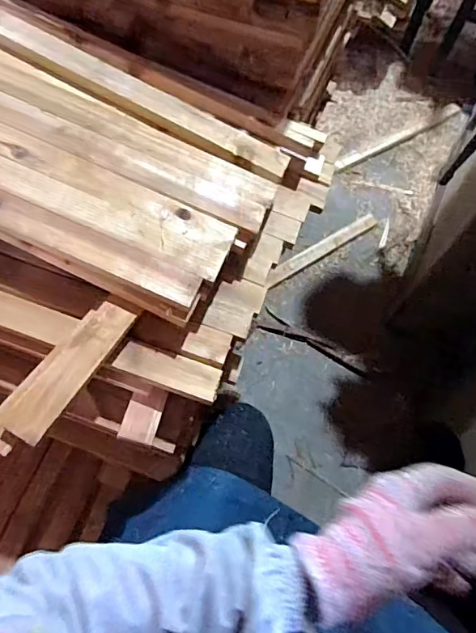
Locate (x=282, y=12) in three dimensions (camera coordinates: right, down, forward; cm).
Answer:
(5.6, -39.5, 63.6)

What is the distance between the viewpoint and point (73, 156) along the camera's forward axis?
57.1 cm

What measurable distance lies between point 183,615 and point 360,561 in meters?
0.125

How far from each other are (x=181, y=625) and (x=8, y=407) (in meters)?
0.288

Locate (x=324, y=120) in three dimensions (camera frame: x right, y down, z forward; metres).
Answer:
(0.278, -0.642, 1.609)

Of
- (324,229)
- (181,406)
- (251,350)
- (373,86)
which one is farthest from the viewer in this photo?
(373,86)

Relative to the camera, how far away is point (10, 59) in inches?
23.89

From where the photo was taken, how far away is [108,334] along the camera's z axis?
20.62 inches

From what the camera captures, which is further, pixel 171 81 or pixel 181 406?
pixel 171 81

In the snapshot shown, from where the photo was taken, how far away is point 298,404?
1237 mm

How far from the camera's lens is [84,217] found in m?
0.536

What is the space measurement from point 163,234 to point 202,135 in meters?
0.171

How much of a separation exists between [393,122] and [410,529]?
5.061ft

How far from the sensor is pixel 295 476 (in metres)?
1.152

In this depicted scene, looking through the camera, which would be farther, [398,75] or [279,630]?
[398,75]

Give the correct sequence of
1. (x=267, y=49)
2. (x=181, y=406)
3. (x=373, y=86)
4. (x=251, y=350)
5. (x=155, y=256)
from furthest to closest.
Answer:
(x=373, y=86) → (x=251, y=350) → (x=267, y=49) → (x=181, y=406) → (x=155, y=256)

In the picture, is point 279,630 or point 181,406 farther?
point 181,406

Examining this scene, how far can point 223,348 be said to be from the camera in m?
0.582

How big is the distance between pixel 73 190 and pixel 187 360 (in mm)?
242

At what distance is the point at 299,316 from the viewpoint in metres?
1.335

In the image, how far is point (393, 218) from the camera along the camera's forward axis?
1.480 m

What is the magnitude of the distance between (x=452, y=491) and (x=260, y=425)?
34.8 cm

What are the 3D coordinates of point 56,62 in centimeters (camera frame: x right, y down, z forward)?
(-24.2, -33.6, 62.3)
